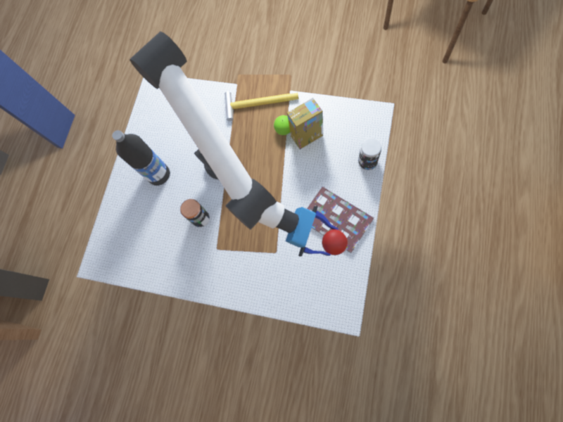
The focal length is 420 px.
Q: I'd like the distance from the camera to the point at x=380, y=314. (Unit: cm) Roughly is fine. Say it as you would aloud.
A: One hundred eighty-nine centimetres
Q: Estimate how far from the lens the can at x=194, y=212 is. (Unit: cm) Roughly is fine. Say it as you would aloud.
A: One hundred thirty-two centimetres
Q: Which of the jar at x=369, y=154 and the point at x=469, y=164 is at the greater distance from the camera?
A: The point at x=469, y=164
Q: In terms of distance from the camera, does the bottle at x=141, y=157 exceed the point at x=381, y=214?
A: No
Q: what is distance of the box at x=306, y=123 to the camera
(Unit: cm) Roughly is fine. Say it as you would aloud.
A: One hundred thirty-three centimetres
